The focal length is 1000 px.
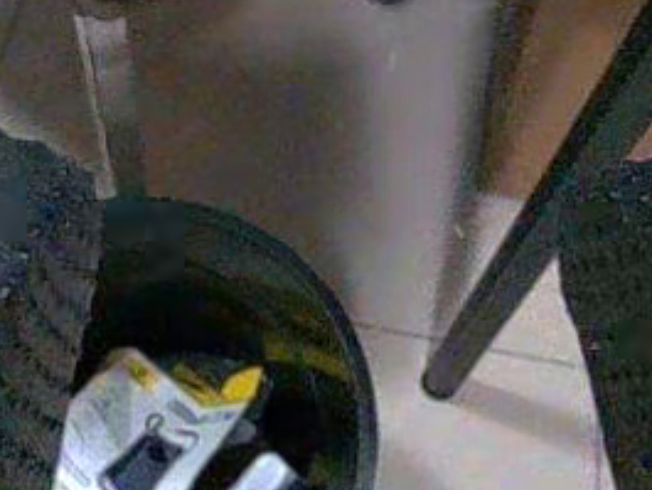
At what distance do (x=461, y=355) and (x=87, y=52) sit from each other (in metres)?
0.327

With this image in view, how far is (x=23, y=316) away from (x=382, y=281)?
0.731 meters

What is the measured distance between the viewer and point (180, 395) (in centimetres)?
64.8

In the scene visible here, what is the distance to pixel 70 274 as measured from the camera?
93mm

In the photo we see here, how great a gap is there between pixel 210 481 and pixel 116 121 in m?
0.245

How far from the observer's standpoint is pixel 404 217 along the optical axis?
0.829 meters

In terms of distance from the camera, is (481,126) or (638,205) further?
(481,126)

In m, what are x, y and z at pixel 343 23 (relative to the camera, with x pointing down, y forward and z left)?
(-0.202, 0.896, -0.014)

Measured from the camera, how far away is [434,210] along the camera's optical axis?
83.4cm

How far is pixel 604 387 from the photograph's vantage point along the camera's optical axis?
0.331 feet

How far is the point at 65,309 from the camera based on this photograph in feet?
0.302

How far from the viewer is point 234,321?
646mm

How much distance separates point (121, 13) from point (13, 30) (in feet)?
1.385

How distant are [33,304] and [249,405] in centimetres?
58.1

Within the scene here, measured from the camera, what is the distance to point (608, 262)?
96mm

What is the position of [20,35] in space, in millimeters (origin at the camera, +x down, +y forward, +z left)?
(-184, 850, 270)

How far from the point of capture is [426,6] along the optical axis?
2.984 feet

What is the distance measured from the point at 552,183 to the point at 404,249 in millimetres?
327

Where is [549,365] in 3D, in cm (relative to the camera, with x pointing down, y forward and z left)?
(8.7, 77.9, -16.5)

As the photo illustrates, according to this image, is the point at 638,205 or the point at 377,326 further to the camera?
the point at 377,326
